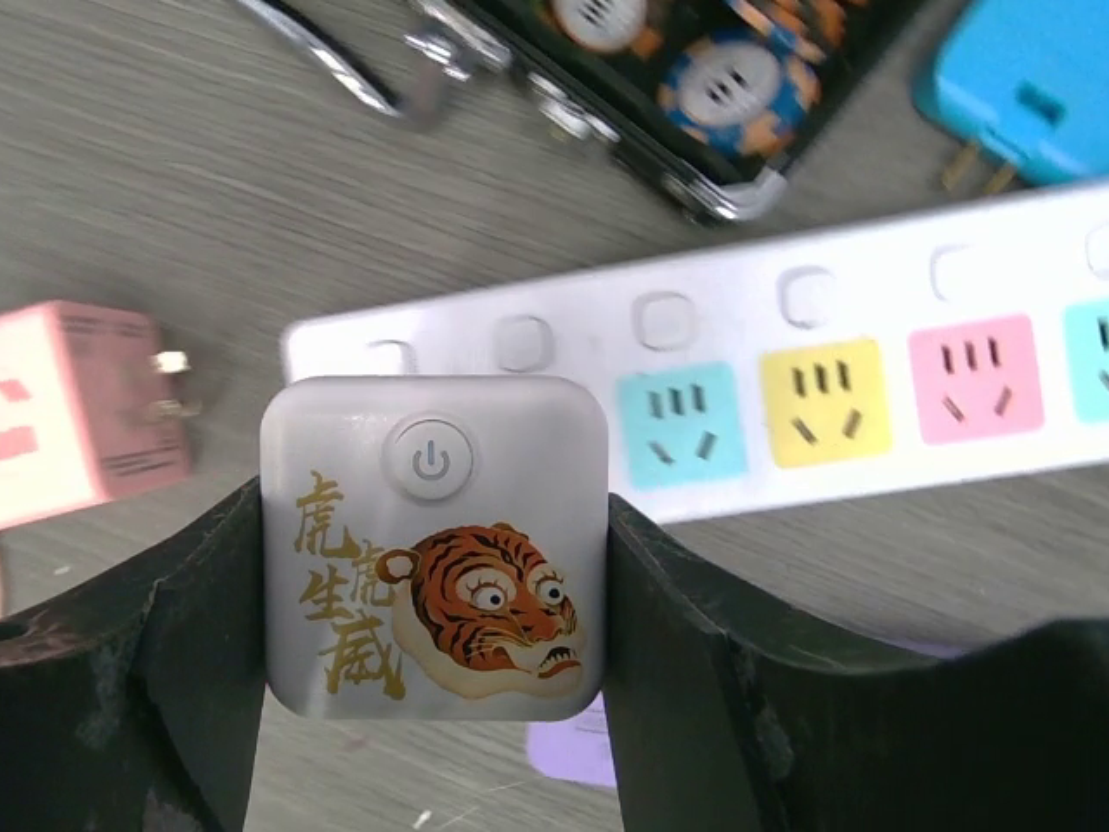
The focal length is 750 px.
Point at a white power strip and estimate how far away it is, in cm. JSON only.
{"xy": [941, 347], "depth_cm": 21.4}
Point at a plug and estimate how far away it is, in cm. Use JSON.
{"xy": [1047, 85], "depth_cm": 22.1}
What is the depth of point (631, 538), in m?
0.114
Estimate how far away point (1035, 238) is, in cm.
21.0
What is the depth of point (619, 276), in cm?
22.2
